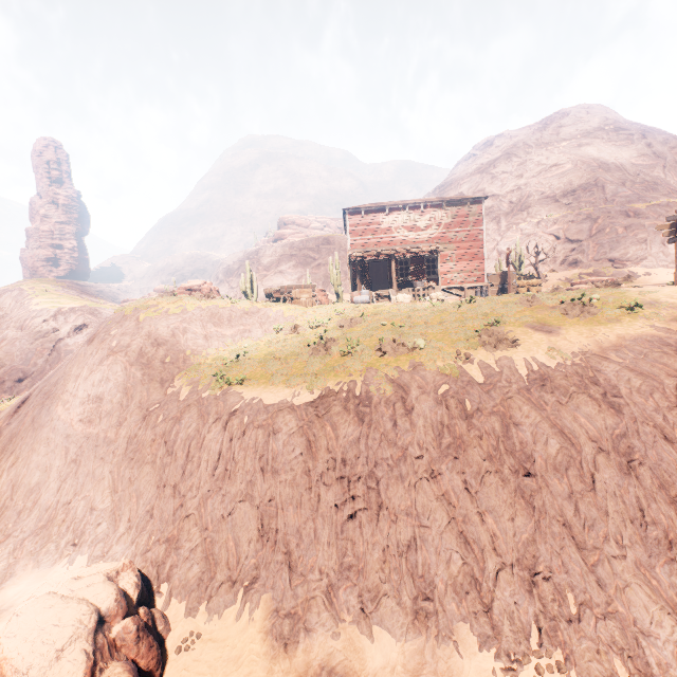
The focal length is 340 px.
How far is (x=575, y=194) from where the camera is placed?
43.4 metres

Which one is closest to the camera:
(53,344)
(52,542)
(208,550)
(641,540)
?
(641,540)

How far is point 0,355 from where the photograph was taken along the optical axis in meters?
34.0

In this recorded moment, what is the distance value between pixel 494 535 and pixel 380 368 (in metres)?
5.50

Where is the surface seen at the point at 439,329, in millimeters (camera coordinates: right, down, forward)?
(4248, -378, 14234)

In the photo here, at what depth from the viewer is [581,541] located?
7531 millimetres

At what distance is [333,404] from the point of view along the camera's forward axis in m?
10.4

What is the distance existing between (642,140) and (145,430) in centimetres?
6836

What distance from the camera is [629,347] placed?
10477 millimetres

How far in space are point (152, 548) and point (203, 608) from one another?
264cm

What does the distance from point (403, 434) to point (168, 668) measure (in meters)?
7.30

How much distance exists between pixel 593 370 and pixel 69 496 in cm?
1761

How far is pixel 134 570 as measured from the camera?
8.40m

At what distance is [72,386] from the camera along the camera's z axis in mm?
14555

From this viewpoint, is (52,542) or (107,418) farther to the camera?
(107,418)

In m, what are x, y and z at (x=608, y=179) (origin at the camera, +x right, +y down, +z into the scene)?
(33.48, -19.72, 41.94)

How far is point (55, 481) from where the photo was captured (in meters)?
12.5

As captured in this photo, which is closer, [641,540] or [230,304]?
[641,540]

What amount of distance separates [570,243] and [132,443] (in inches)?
1595

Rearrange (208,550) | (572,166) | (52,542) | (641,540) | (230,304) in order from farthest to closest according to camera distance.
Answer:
(572,166)
(230,304)
(52,542)
(208,550)
(641,540)

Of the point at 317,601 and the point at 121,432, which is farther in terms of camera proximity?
the point at 121,432

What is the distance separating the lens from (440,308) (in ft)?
55.1

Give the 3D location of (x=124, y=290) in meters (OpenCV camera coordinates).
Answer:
(-47.42, -10.66, 74.94)
